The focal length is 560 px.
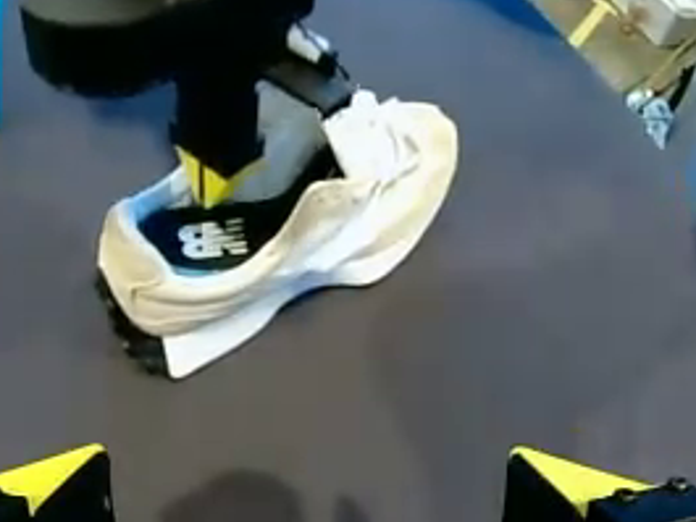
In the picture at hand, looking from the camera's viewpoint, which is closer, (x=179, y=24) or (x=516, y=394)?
(x=179, y=24)

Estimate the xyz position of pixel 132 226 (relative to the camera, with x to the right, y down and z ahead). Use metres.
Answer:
(-0.116, -0.018, 0.284)

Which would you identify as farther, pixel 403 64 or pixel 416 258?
pixel 403 64

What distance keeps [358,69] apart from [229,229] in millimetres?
271

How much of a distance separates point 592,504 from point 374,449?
275mm

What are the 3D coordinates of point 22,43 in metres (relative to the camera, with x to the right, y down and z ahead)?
(-0.353, -0.238, 0.497)

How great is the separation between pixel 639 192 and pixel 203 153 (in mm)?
430

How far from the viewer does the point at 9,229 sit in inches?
15.19

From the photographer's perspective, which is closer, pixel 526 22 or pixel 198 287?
pixel 198 287

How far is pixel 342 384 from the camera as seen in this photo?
14.34 inches

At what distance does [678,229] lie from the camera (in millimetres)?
478

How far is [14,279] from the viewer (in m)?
0.36

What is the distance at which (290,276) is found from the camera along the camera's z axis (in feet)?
1.10

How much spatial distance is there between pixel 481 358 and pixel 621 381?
0.395ft

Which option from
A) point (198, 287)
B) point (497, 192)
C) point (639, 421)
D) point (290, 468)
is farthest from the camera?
point (497, 192)

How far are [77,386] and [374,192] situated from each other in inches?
9.28

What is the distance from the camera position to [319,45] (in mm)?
210

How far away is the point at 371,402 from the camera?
36.0 centimetres

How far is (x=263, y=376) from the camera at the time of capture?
0.36m

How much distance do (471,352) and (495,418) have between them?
2.00 inches

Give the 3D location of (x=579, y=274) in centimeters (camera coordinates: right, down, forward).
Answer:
(19.2, 1.2, 43.5)

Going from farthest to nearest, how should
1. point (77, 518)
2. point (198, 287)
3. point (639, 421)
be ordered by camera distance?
point (639, 421) → point (198, 287) → point (77, 518)

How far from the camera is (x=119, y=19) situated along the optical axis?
14.4 centimetres
